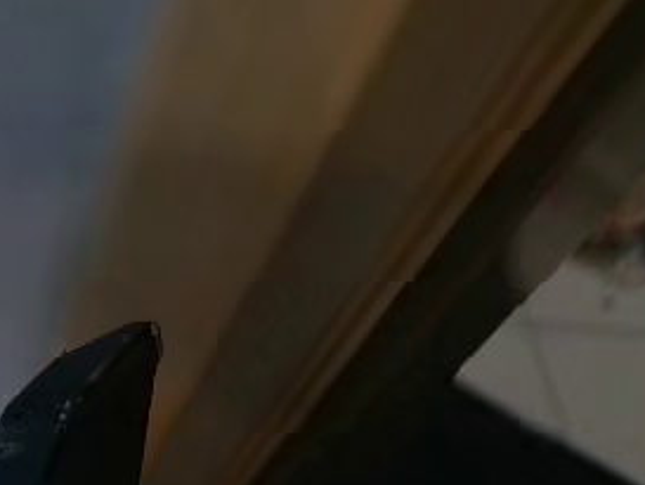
Question: I want to know how far point (610, 13) is from the camera. In centimeters, please.
Answer: 9.0 cm

Question: Okay, how far behind point (79, 415) does point (433, 190) sit? In centimeters, please.
Answer: 2.2 cm

Question: Distance of point (48, 429) from the lens? In centimeters, please.
Answer: 8.3 cm

Question: Between point (48, 429) and point (610, 13), how far is it? In centimeters, please.
Answer: 6.4 cm

Question: Next, the distance between point (133, 396) and point (558, 67). In centimeters, please.
Answer: 5.6 cm

Question: point (60, 455) vs point (133, 396), which is further away
Answer: point (133, 396)

